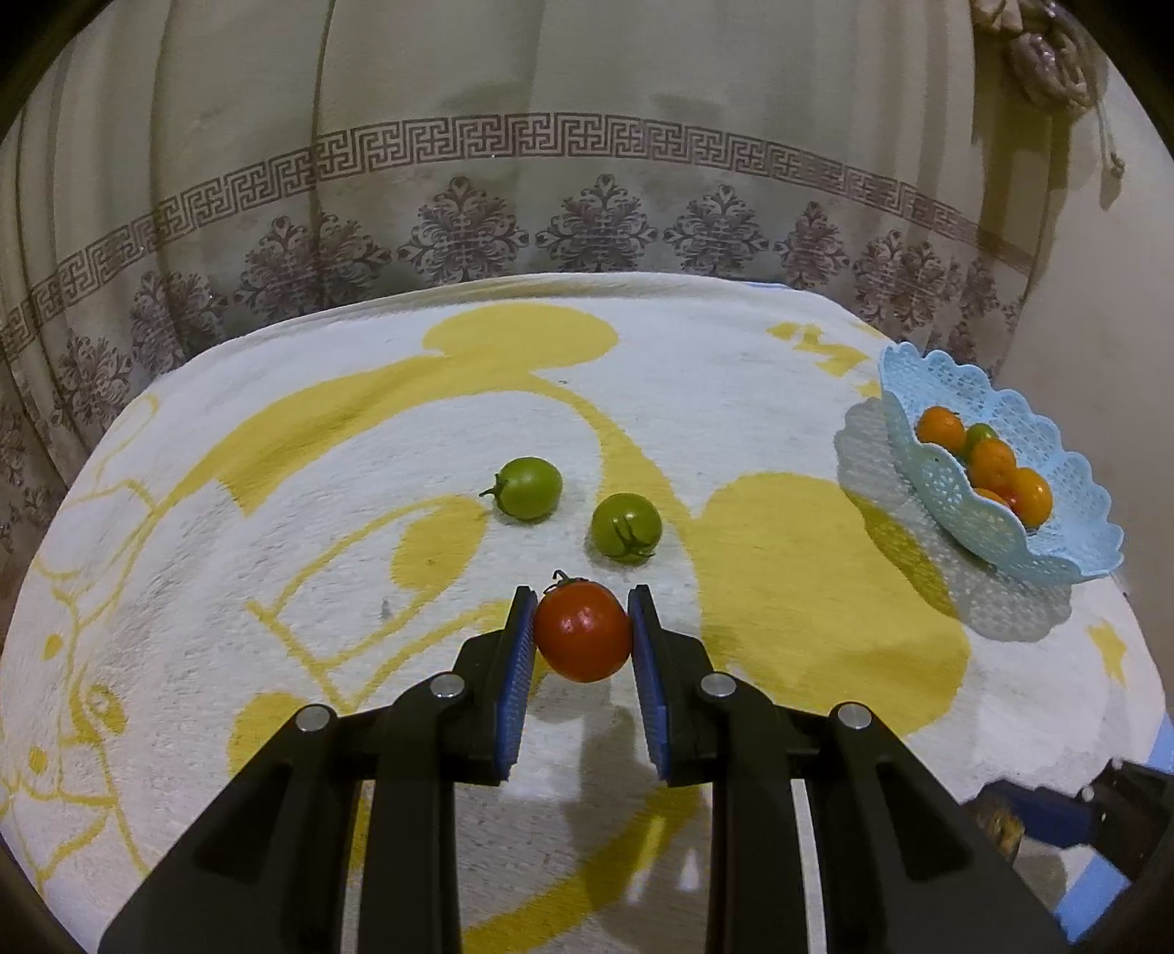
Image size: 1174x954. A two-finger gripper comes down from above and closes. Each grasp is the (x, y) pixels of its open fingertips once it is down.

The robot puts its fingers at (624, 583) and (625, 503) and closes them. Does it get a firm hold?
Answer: Yes

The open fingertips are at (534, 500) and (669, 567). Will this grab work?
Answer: No

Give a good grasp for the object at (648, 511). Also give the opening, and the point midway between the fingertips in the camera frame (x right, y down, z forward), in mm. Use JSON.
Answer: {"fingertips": [[569, 593], [622, 484]], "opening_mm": 67, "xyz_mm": [7, 21, 194]}

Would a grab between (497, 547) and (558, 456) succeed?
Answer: Yes

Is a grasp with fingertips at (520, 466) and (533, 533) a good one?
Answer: Yes

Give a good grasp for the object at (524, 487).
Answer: [[522, 454], [536, 548]]

